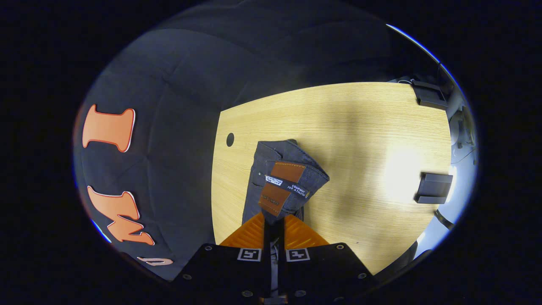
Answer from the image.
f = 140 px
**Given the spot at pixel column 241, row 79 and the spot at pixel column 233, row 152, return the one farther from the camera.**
spot at pixel column 241, row 79

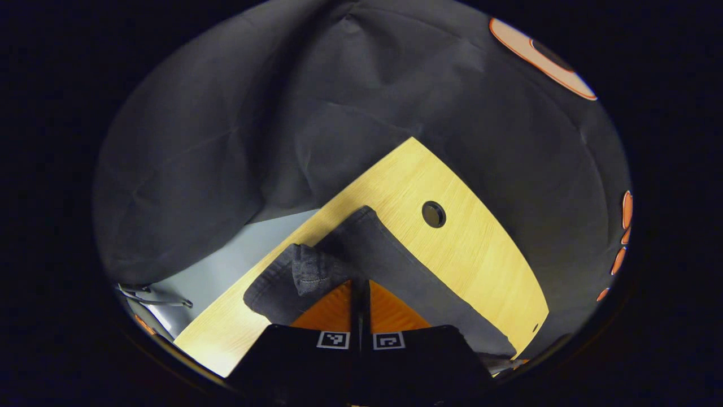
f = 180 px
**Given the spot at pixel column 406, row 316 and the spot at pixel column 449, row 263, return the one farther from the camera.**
spot at pixel column 449, row 263

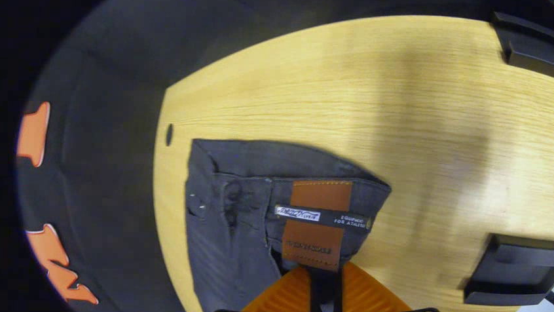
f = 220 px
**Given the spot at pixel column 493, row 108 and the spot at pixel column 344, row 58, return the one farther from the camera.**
spot at pixel column 344, row 58

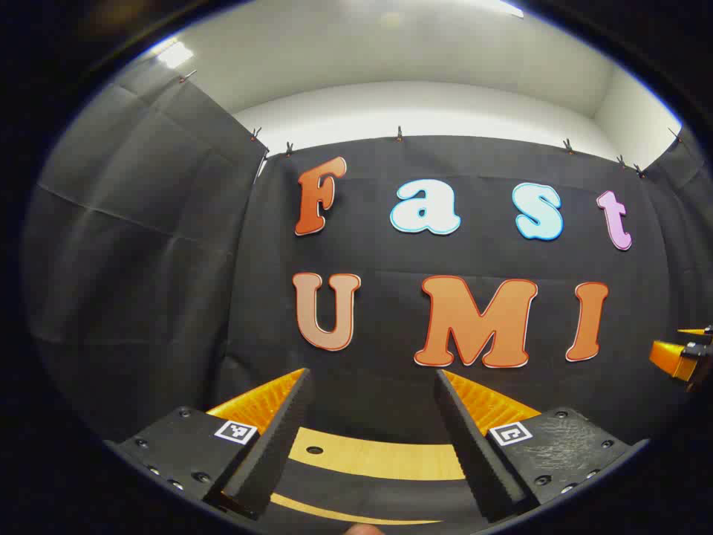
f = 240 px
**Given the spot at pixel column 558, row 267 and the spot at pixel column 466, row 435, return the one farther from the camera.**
spot at pixel column 558, row 267

